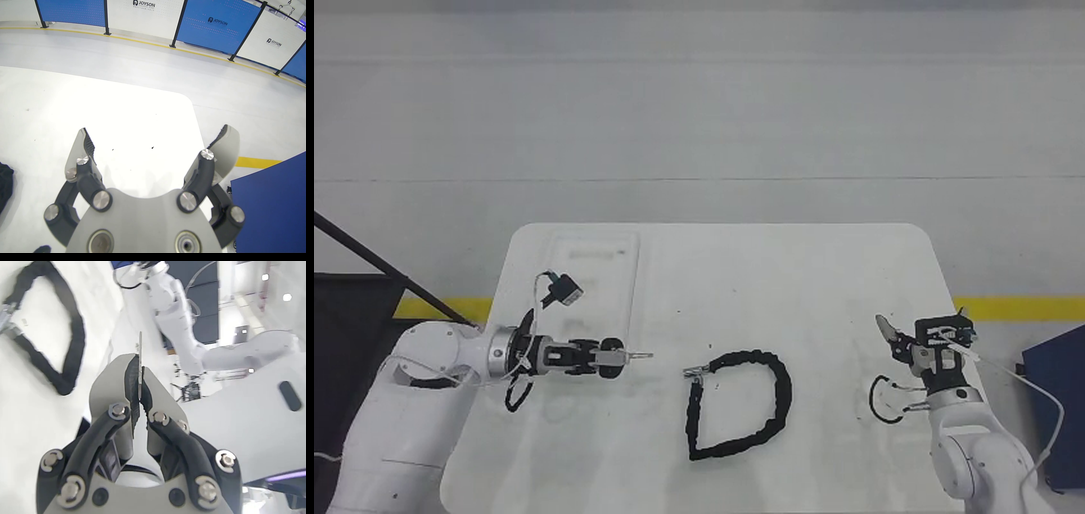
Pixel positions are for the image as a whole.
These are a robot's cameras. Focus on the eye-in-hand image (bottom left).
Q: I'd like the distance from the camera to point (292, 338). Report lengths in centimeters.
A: roughly 49.8 centimeters
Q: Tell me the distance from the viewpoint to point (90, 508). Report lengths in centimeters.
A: roughly 5.8 centimeters
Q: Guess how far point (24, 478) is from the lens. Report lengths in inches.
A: roughly 9.4 inches
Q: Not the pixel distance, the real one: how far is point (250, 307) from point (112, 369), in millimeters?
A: roughly 7871 millimeters
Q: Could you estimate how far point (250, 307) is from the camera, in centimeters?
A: roughly 646.3 centimeters
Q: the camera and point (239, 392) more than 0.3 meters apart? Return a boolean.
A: true
